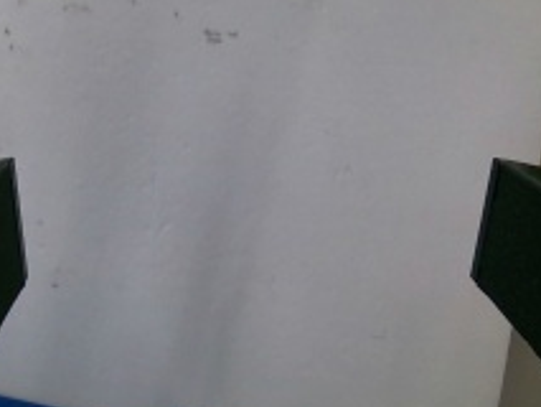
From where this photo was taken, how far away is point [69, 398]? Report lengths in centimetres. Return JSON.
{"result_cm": 27.0}

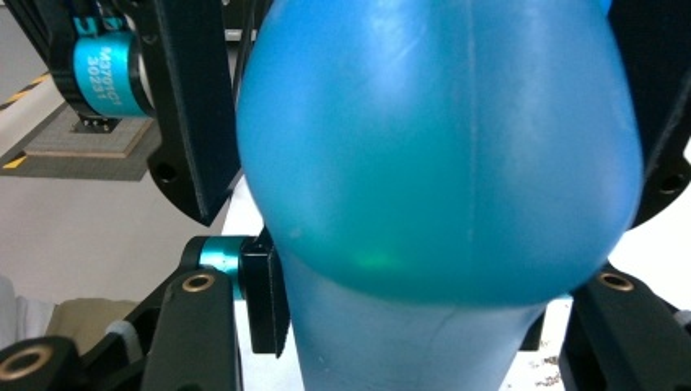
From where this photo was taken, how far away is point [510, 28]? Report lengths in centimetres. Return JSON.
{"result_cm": 4.7}

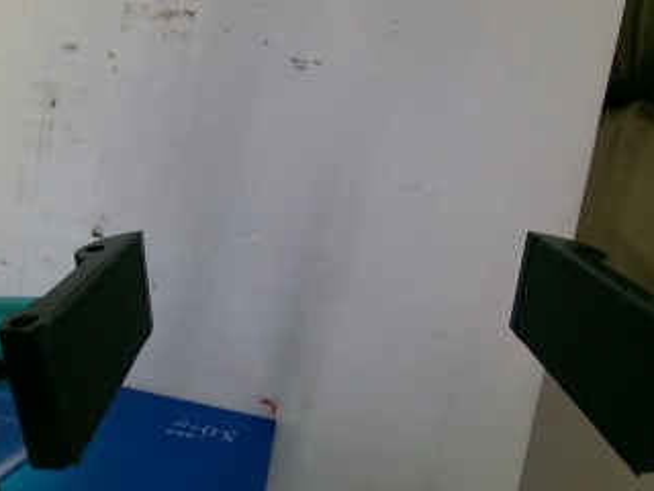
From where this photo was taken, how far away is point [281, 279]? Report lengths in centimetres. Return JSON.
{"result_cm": 24.4}

